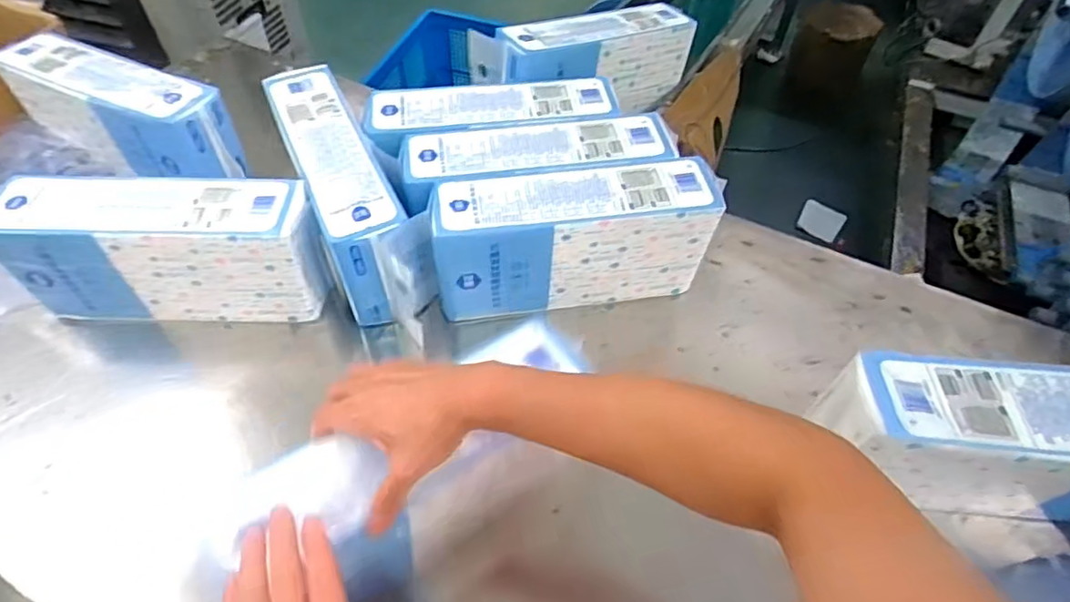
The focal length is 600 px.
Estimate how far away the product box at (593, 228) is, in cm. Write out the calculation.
Edges: (432, 246), (725, 211)
Physical size ≈ 35.4 cm
Apparent size = √((725 − 432)² + (246 − 211)²) = 295 px
Depth = focal length × physical size ÷ apparent size = 600 × 35.4 ÷ 295 = 72.0 cm
